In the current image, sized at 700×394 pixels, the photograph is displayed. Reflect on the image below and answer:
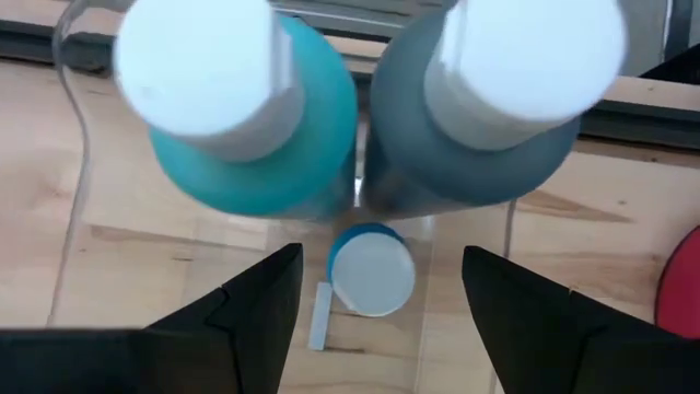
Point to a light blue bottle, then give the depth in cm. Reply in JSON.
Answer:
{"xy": [257, 132], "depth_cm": 6.1}

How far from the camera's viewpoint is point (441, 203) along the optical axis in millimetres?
94

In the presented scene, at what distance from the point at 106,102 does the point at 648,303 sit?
14.26 inches

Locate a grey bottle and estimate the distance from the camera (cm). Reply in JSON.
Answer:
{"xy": [481, 132], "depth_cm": 6.7}

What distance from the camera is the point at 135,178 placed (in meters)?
0.224

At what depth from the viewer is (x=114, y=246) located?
0.221 m

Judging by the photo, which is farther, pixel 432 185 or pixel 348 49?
pixel 348 49

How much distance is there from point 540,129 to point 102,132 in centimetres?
25.7

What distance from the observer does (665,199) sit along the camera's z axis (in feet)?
0.714

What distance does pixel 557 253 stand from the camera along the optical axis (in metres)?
0.217

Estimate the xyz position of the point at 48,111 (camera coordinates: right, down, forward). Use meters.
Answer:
(-0.196, -0.057, 0.229)

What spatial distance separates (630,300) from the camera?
214mm

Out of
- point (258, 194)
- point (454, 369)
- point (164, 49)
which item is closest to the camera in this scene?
point (164, 49)

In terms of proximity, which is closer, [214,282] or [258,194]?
[258,194]

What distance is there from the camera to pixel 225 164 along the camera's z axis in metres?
0.076

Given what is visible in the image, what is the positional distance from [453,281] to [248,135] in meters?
0.186

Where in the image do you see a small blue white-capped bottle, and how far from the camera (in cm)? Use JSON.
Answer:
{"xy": [371, 269], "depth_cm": 11.4}

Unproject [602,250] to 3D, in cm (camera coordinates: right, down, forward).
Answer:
(15.5, 3.2, 21.6)

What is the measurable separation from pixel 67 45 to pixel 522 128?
272 mm

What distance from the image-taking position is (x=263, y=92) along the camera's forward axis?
5.4cm
